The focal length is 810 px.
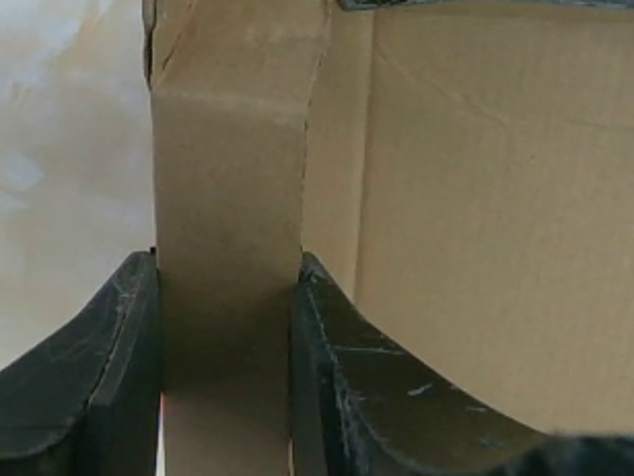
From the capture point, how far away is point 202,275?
0.127 m

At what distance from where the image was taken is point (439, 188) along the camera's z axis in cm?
21.2

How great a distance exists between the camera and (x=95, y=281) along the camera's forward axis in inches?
11.75

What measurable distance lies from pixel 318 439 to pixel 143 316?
0.100ft

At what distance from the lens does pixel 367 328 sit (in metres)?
0.107

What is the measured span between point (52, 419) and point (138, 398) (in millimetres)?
26

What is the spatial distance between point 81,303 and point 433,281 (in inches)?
5.47

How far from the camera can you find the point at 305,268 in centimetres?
13.3

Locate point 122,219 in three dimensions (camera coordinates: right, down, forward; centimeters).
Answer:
(-7.4, -0.7, 30.2)

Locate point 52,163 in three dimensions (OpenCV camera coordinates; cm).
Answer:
(-10.0, -2.8, 29.5)

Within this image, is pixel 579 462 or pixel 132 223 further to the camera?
pixel 132 223

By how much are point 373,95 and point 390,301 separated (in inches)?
2.43

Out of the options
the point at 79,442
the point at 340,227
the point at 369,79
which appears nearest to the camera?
the point at 79,442

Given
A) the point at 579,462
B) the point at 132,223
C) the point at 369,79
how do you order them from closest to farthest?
the point at 579,462, the point at 369,79, the point at 132,223

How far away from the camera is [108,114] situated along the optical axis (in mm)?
302

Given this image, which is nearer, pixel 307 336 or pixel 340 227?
pixel 307 336

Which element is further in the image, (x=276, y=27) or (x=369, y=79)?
(x=369, y=79)

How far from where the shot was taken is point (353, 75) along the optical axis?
0.198m

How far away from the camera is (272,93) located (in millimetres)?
114

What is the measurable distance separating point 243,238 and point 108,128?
19.6 cm

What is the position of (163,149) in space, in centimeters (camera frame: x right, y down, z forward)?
(-2.3, -1.3, 11.9)

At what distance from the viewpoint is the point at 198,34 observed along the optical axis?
12.2 cm

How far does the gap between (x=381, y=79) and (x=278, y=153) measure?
89 mm
